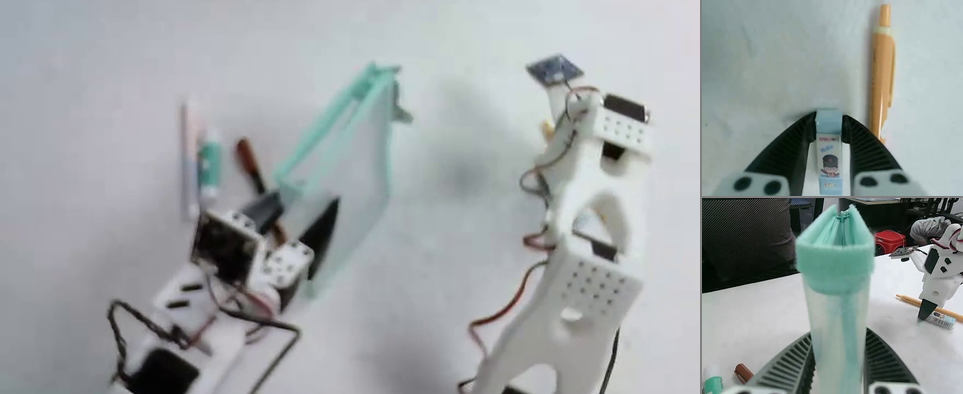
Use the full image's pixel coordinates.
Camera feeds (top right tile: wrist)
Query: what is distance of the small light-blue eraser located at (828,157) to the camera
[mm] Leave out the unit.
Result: 138
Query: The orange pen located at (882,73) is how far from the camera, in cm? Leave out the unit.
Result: 14
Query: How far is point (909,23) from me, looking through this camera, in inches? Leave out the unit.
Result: 5
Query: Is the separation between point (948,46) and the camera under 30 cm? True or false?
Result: true
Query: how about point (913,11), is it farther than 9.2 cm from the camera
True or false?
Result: true
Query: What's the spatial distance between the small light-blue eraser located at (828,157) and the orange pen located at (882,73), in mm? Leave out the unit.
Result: 74
